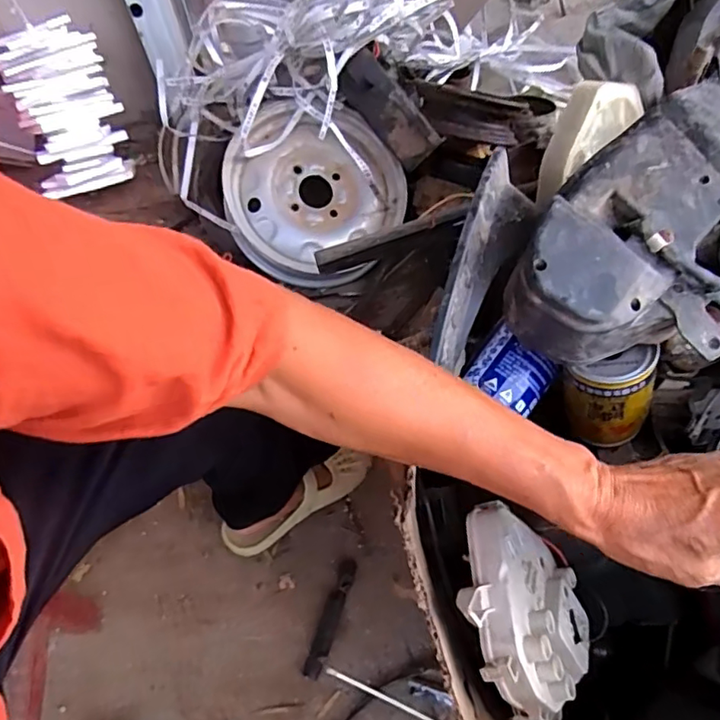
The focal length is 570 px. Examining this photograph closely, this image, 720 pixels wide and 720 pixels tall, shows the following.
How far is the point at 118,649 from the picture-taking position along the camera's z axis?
2.443 ft

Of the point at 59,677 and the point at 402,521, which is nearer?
the point at 402,521

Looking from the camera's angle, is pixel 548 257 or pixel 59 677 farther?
pixel 59 677

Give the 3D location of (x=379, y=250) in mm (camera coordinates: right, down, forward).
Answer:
(35, -190, 1012)

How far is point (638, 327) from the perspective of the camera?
36.7 cm

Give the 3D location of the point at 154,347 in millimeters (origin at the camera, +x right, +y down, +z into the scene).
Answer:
(-79, -4, 222)

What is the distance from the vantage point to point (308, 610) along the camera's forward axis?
747mm

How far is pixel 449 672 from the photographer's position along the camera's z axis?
377 mm

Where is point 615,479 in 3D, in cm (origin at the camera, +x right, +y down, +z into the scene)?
(14.8, 6.9, 31.9)

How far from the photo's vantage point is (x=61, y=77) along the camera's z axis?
107.0 cm

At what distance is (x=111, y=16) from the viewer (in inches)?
43.92

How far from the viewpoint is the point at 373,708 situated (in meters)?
0.679

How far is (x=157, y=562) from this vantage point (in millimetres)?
804

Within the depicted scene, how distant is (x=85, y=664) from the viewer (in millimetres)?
742

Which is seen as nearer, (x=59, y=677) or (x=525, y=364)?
(x=525, y=364)

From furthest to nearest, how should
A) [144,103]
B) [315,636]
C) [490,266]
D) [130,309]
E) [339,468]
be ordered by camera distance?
[144,103], [339,468], [315,636], [490,266], [130,309]

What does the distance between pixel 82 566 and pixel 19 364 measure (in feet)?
2.429

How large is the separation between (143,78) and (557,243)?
1.160m

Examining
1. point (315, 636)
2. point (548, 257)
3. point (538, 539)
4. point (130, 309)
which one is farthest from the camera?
point (315, 636)

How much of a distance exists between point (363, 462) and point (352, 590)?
18.1cm

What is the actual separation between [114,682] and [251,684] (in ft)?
0.599

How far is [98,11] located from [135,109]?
211 mm

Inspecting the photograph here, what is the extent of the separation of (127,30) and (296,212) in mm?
520
